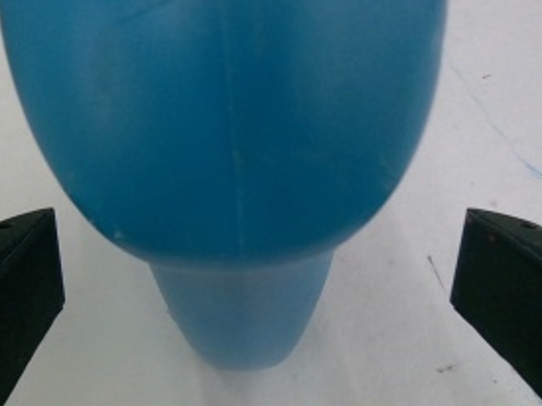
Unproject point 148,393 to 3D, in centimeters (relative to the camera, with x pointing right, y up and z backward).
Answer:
(-4.9, -7.6, -16.7)

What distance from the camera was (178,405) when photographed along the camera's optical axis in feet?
0.54

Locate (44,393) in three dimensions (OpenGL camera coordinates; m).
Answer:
(-0.092, -0.078, -0.164)

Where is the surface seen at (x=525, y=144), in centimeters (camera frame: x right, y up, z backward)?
(12.3, 2.9, -22.6)

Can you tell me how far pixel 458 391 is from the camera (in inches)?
6.87

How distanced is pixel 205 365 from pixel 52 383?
0.210ft

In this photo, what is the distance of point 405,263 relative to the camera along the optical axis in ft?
0.64

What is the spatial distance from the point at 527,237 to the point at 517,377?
121mm

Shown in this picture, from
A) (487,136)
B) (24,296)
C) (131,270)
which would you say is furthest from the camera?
(487,136)

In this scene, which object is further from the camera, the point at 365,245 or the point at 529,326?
the point at 365,245

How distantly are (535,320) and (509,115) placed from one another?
0.597 feet

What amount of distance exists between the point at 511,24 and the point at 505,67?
0.03 m

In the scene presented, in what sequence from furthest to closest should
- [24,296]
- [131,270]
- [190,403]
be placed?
[131,270], [190,403], [24,296]

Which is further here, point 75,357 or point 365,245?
point 365,245

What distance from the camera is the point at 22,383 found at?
16.5 cm

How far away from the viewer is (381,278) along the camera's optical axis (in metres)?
0.19

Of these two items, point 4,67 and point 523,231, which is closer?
point 523,231

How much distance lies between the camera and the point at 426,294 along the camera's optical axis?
19.0 cm

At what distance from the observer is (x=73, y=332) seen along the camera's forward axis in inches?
6.90

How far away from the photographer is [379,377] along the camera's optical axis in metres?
0.17

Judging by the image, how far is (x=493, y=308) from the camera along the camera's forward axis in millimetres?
90

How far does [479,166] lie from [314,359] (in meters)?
0.12

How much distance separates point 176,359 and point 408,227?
0.12 meters
